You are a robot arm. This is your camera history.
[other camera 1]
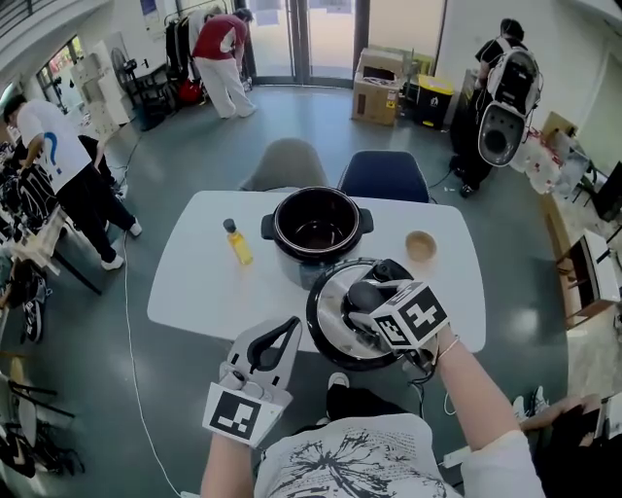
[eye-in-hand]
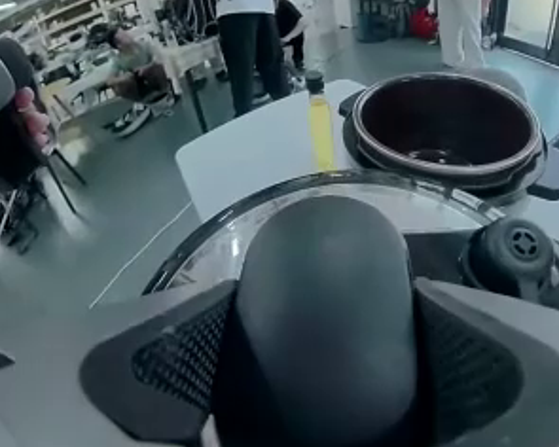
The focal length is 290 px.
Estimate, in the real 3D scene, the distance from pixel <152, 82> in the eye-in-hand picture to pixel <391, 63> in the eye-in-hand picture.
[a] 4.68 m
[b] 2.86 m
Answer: [b]
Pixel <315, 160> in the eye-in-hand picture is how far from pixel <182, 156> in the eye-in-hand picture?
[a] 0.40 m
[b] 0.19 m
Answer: [a]
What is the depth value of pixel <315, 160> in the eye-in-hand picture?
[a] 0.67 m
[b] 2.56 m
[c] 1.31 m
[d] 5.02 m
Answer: [a]
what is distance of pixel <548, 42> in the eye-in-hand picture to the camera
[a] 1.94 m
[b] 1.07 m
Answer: [a]
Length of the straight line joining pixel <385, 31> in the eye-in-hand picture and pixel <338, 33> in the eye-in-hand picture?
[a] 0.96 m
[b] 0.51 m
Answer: [a]
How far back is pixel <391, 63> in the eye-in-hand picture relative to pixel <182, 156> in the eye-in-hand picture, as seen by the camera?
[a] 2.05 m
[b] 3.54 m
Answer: [a]
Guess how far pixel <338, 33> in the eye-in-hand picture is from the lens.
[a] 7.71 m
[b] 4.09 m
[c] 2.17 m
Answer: [b]
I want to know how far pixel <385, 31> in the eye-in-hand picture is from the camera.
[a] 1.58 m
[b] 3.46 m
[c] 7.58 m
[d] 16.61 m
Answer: [b]
